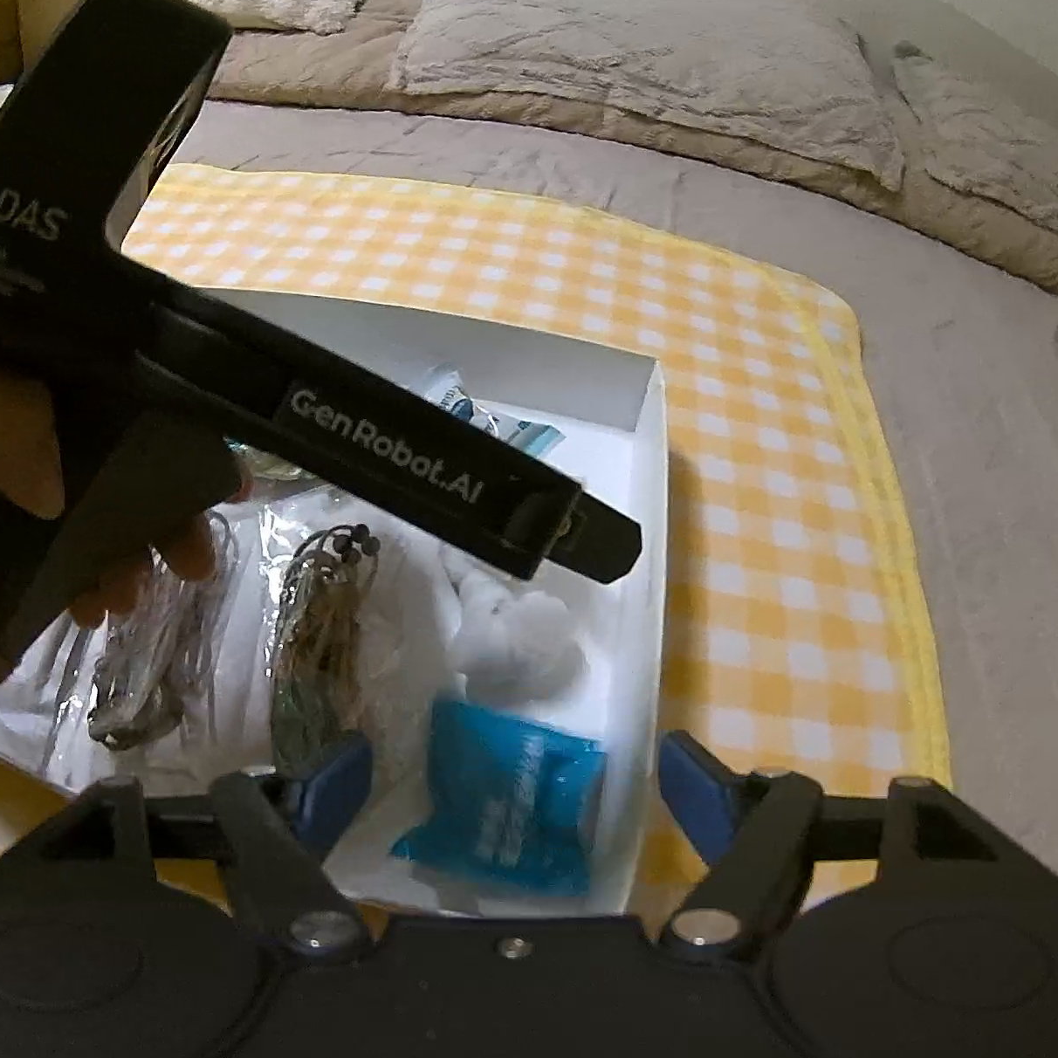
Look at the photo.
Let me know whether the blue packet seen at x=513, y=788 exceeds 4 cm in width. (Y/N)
Y
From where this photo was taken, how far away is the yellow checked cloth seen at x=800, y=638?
28.4 cm
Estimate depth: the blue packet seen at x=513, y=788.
21.2 cm
